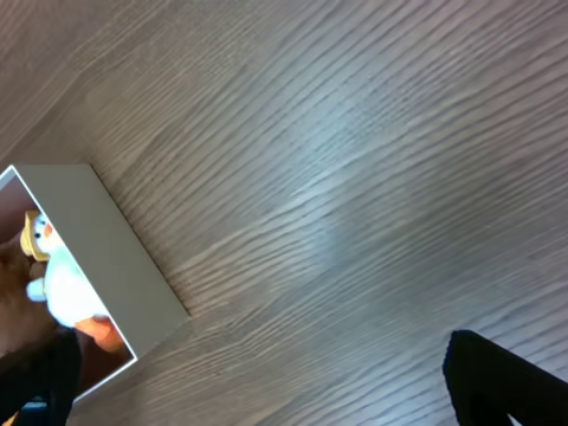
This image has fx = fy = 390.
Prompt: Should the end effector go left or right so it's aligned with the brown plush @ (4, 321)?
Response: left

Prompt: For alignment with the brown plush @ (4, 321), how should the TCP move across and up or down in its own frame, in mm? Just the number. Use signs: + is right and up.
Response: [-244, -177]

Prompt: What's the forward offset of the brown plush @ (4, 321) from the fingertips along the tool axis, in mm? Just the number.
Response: 215

